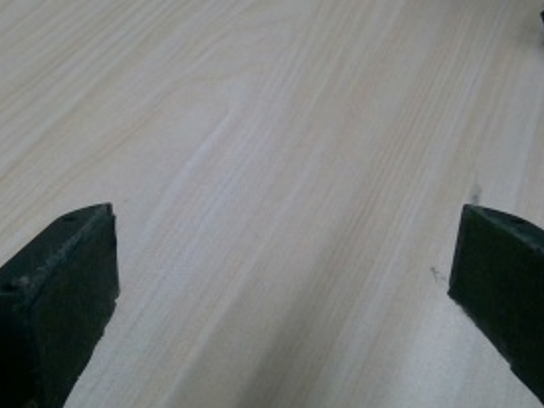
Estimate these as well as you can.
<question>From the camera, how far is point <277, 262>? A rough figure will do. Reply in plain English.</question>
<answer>Close to 157 millimetres.</answer>
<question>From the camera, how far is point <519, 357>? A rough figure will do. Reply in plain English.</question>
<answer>Close to 80 millimetres.</answer>
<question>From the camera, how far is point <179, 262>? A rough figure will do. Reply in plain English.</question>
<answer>Close to 154 millimetres.</answer>
